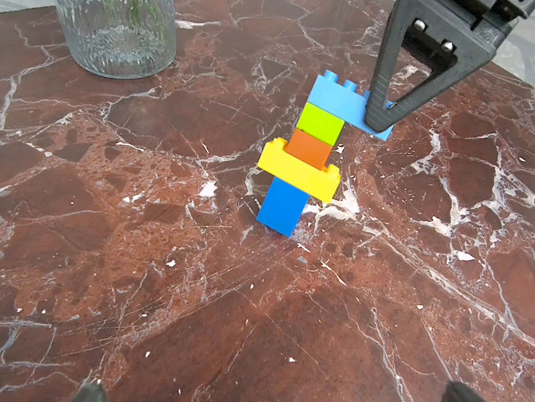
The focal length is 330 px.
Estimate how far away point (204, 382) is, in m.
0.218
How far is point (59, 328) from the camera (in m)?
0.223
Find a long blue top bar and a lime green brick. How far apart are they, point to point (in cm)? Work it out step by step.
Long blue top bar: pixel (338, 95), depth ≈ 24.3 cm
Lime green brick: pixel (319, 121), depth ≈ 24.8 cm
Offset across the image ≈ 2.1 cm
Depth offset = 24.8 − 24.3 = 0.5 cm
Total distance = √(offset across the image² + depth offset²) = √(2.1² + 0.5²) = 2.2 cm
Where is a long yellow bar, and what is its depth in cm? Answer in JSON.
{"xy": [296, 168], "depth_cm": 26.4}
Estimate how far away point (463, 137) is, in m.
0.430
